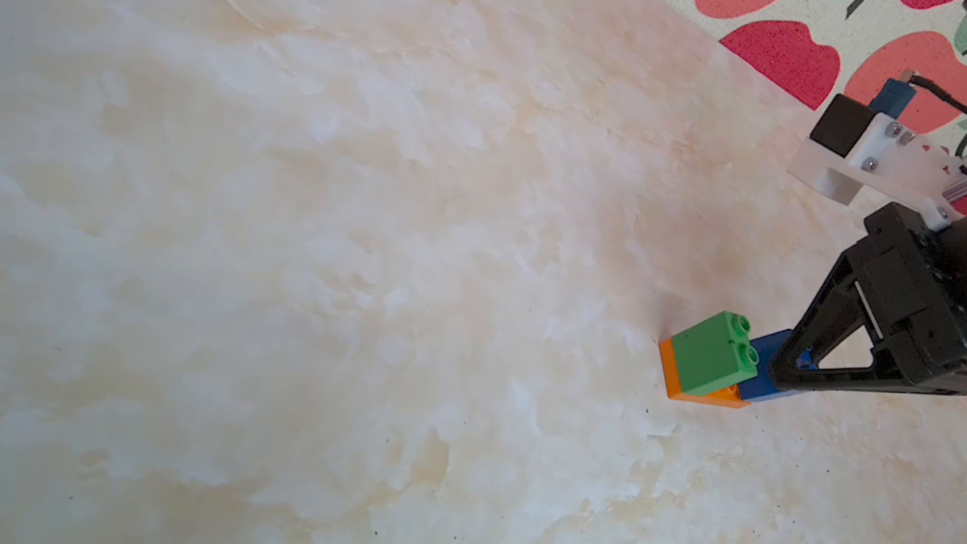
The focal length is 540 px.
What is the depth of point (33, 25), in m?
0.196
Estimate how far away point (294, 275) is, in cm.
21.3
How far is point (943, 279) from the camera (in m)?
0.206
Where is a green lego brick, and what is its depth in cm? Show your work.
Position in the image: (718, 357)
Edges: (677, 367), (748, 340)
Size in the image = √((748 - 677)² + (367 - 340)²) = 76 px
Real size ≈ 4.0 cm
Depth = focal length × real size / size in the image = 540 × 4.0 / 76 = 28.4 cm
